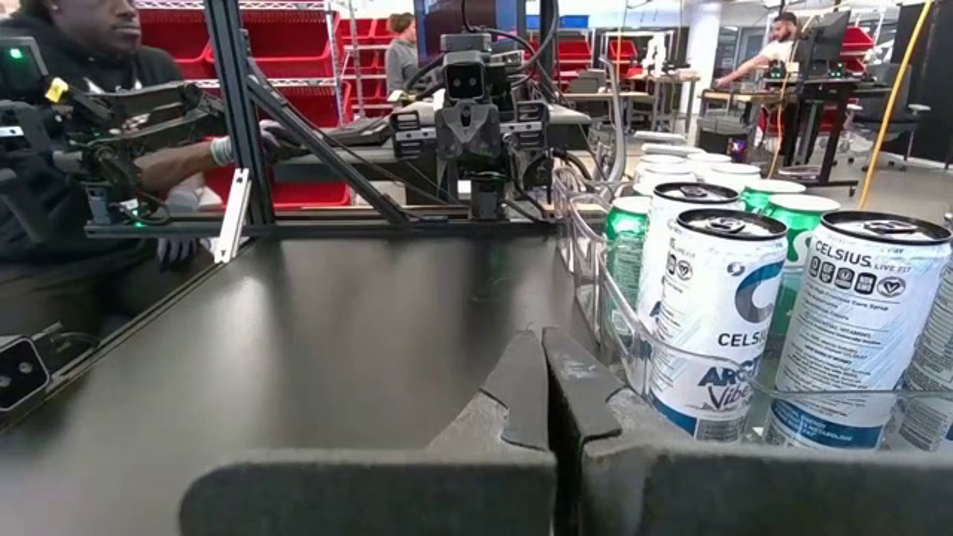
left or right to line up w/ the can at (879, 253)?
right
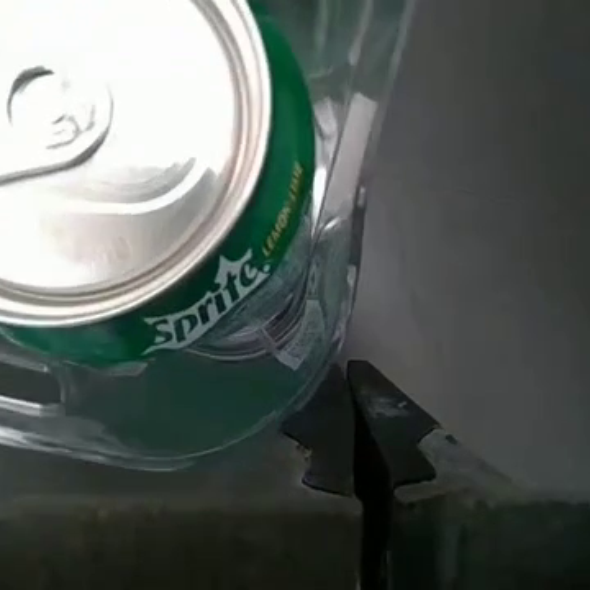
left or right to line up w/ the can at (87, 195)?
left
